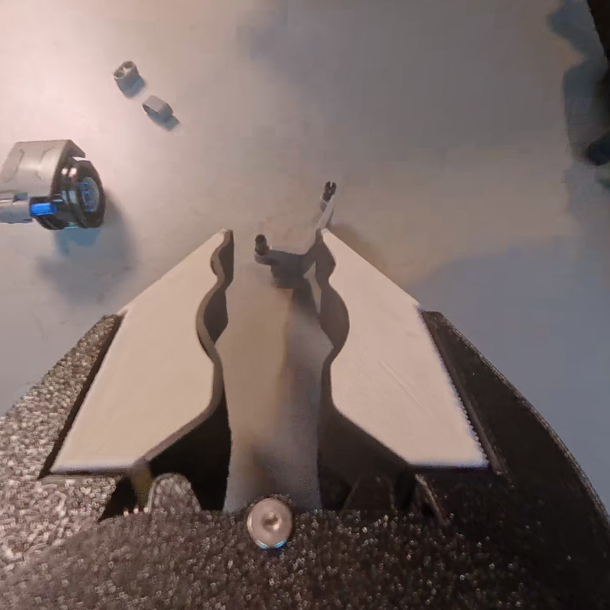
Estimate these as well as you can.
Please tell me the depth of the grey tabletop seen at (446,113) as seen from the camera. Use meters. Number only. 0.216
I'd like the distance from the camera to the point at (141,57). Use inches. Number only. 8.5
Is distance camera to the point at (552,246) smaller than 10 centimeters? No
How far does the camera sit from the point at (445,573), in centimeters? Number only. 5.1
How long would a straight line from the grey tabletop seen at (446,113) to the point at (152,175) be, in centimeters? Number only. 16.4
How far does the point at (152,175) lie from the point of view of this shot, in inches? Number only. 7.5
